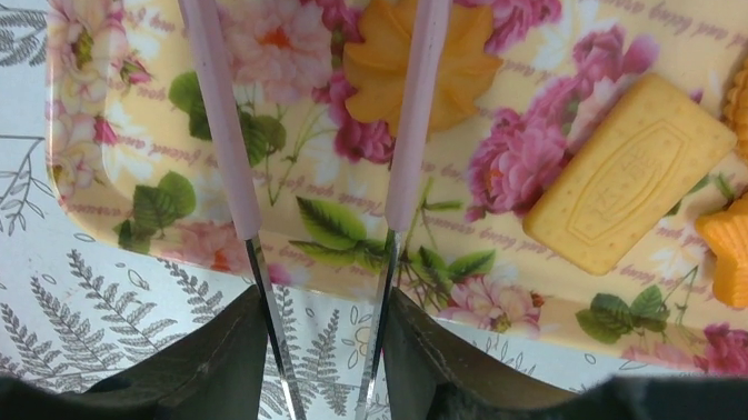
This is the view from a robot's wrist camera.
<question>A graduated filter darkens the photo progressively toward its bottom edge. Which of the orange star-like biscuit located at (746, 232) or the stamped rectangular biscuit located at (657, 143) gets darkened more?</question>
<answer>The orange star-like biscuit.</answer>
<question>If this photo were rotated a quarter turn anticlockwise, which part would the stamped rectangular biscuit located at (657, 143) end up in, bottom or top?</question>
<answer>Top.</answer>
